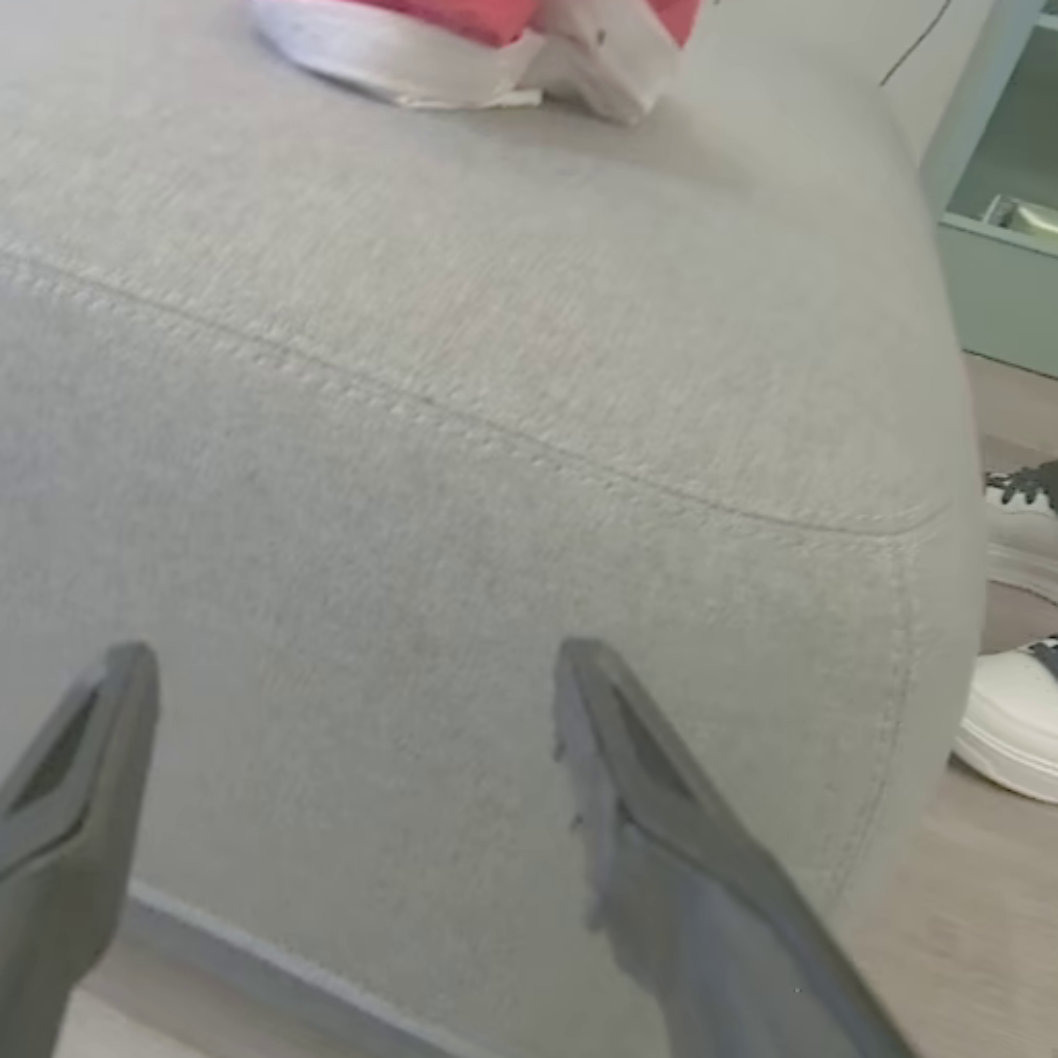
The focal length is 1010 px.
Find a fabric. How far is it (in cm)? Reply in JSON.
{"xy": [19, 360], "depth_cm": 28.9}
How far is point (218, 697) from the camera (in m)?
0.306
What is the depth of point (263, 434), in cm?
27.1
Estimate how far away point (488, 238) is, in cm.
30.0
